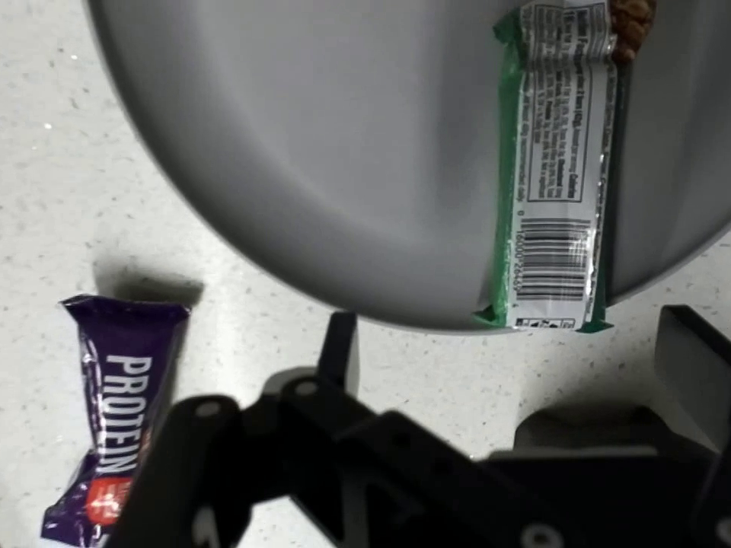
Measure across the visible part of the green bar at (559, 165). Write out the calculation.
Real size ≈ 3.8 cm
Edges: (499, 163), (607, 167)
Apparent size = √((607 - 499)² + (167 - 163)²) = 108 px
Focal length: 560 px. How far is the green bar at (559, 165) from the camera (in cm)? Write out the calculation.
Depth = focal length · real size / apparent size = 560 · 3.8 / 108 = 19.7 cm
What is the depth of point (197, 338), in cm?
25.5
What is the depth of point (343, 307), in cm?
23.0
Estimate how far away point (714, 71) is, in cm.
20.9
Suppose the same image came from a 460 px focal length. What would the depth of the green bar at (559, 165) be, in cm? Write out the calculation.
Depth = focal length · real size / apparent size = 460 · 3.8 / 108 = 16.2 cm
